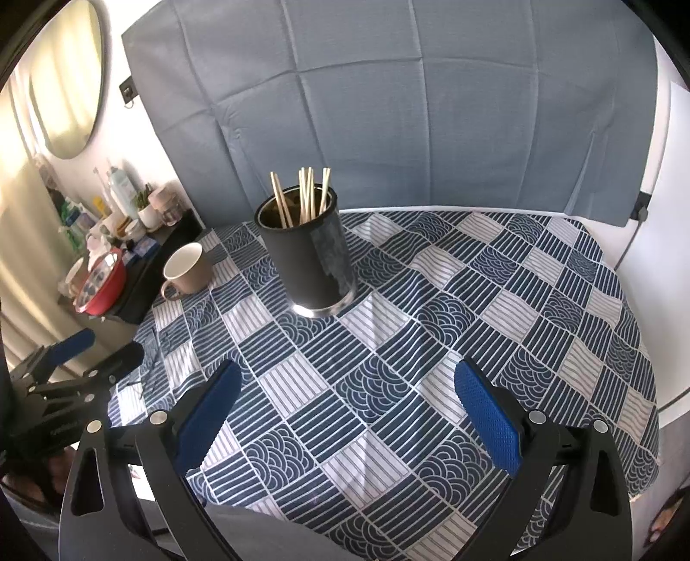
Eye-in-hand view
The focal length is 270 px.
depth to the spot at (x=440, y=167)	18in
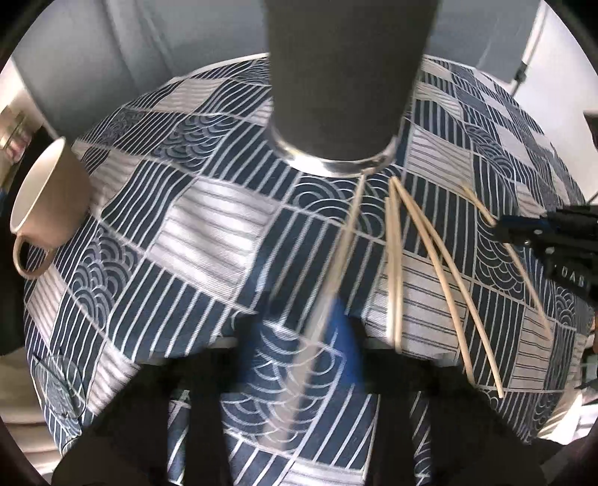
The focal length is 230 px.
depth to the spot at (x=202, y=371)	3in
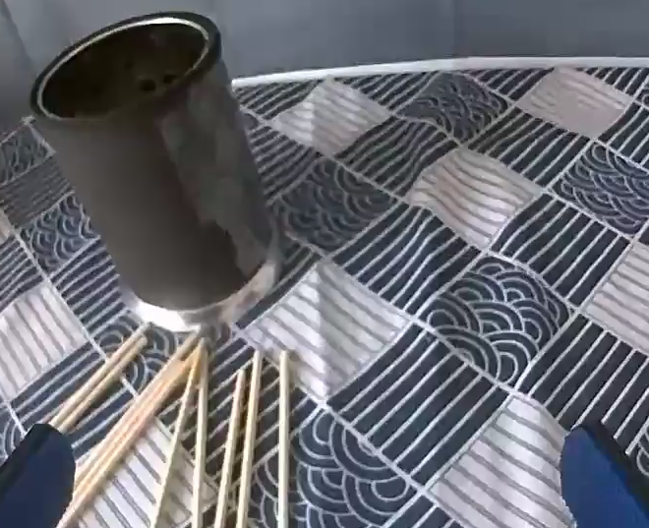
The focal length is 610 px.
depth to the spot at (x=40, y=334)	15in
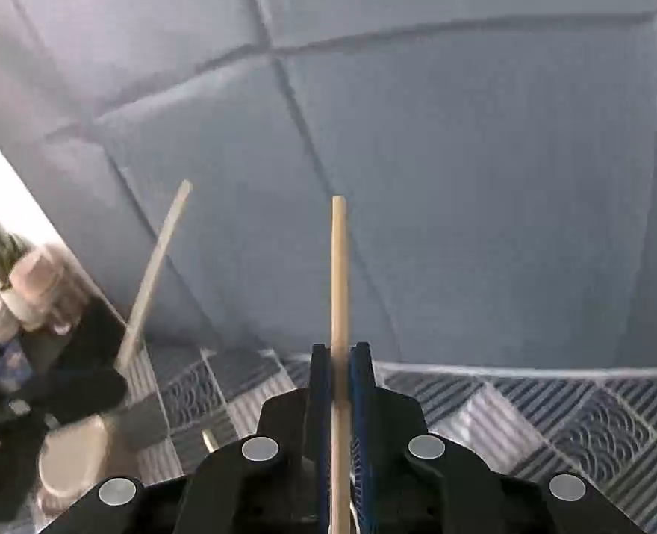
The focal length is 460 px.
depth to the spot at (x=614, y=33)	7in
